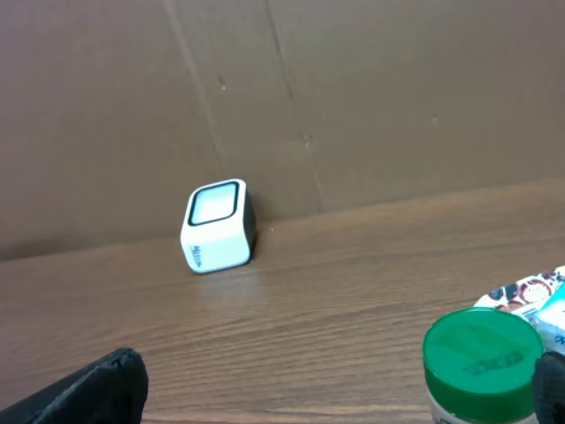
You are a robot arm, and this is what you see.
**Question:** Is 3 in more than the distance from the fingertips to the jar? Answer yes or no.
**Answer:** no

